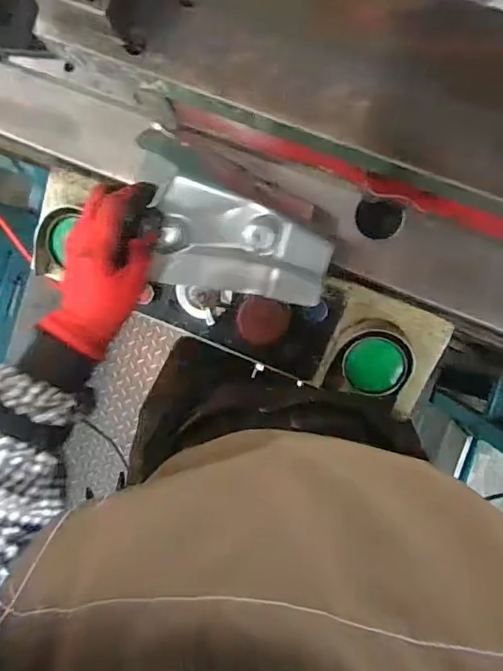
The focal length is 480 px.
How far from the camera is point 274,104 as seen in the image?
15.50 inches

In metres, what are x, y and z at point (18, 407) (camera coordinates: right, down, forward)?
(-0.177, 0.055, 0.365)

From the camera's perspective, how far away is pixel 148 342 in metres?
1.343

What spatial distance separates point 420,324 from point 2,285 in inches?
32.38

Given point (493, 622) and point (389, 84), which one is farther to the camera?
point (389, 84)

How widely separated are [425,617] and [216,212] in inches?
13.25

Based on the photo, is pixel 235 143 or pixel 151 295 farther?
pixel 151 295

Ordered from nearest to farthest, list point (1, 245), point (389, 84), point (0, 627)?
point (0, 627) → point (389, 84) → point (1, 245)

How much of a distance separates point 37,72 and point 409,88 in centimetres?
41.0

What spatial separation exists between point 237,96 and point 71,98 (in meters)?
0.265

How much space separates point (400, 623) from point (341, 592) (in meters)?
0.027

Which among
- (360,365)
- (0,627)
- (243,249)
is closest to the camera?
(0,627)

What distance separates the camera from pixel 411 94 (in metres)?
0.369

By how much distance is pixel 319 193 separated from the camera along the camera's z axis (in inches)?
20.79

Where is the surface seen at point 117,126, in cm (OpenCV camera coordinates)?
(-16.1, -25.1, 57.6)

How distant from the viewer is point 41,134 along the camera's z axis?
0.592 meters

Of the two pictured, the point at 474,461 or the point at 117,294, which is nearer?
the point at 117,294

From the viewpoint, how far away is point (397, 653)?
19.3cm

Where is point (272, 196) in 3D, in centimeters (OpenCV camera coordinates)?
(2.1, -14.3, 49.4)

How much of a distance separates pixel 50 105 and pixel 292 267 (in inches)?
14.07

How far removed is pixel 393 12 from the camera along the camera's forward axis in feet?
1.091

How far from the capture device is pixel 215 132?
18.76 inches

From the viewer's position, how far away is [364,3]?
0.331m
